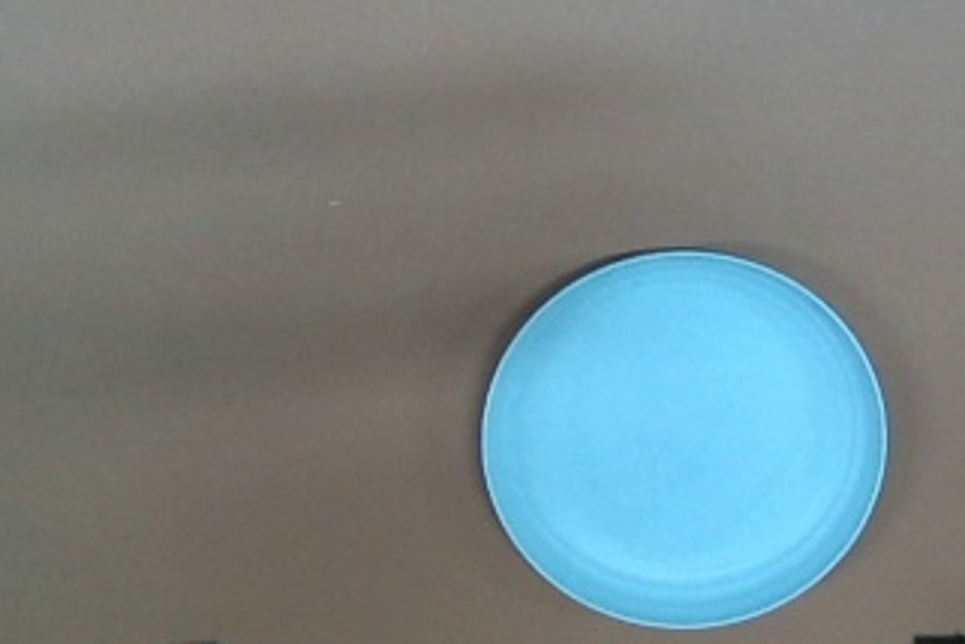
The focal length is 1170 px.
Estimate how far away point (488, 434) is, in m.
0.572
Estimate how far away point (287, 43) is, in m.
0.547
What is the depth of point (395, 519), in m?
0.604
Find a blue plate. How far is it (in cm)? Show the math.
Pixel: (686, 407)
Edge pixels: (510, 353), (862, 529)
Span in the image = sqrt((862 - 510)**2 + (529 - 353)**2) = 394 px
Real span ~ 19.8 cm
Depth = focal length * real span / span in the image = 1170 * 19.8 / 394 = 58.8 cm
